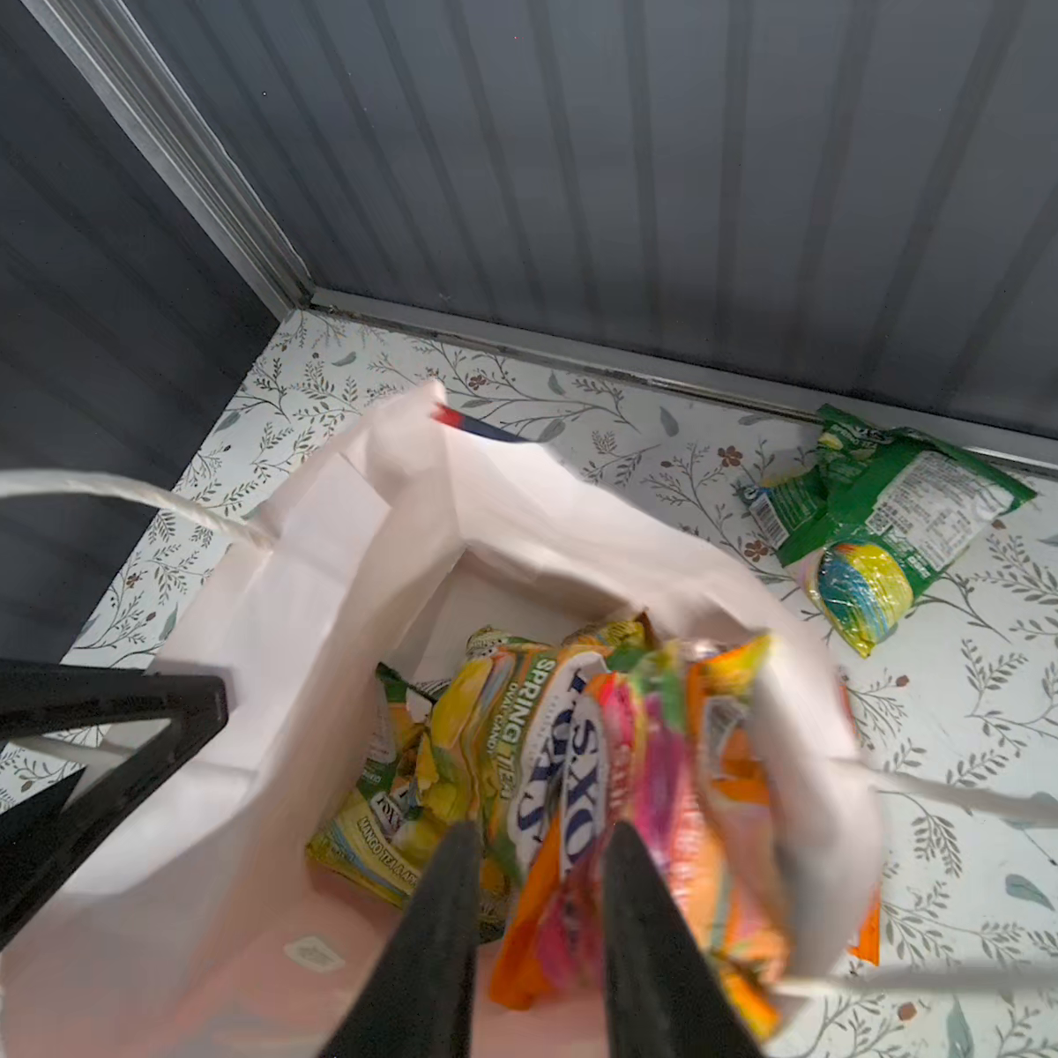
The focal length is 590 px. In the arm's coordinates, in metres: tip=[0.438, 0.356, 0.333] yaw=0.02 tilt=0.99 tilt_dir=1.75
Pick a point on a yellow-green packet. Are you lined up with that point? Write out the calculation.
Yellow-green packet: pixel (487, 724)
Spot straight below the gripper: (662, 871)
Error right in the image ≈ -0.077 m
Error up in the image ≈ 0.060 m
Image right, in the arm's axes = (cos(yaw), sin(yaw)) = (cos(0.02), sin(0.02)) = (1.000, 0.020)
Image up, in the arm's axes = (-sin(yaw), cos(yaw)) = (-0.020, 1.000)
Move = error right · image right + error up · image up = -0.077 · (1.000, 0.020) + 0.060 · (-0.020, 1.000) = (-0.078, 0.058) m
New position = tip + move = (0.438, 0.356) + (-0.078, 0.058) = (0.360, 0.414) m
Distance to move = √((-0.078)² + 0.058²) = 0.097 m
Lined up (within 0.02 m)? 0.097 ≥ 0.02, so no
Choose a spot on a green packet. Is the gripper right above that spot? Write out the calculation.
Green packet: pixel (889, 505)
Spot straight below the gripper: (662, 871)
Error right in the image ≈ 0.159 m
Error up in the image ≈ 0.187 m
Image right, in the arm's axes = (cos(yaw), sin(yaw)) = (cos(0.02), sin(0.02)) = (1.000, 0.020)
Image up, in the arm's axes = (-sin(yaw), cos(yaw)) = (-0.020, 1.000)
Move = error right · image right + error up · image up = 0.159 · (1.000, 0.020) + 0.187 · (-0.020, 1.000) = (0.155, 0.190) m
New position = tip + move = (0.438, 0.356) + (0.155, 0.190) = (0.593, 0.546) m
Distance to move = √(0.155² + 0.190²) = 0.245 m
Lined up (within 0.02 m)? 0.245 ≥ 0.02, so no
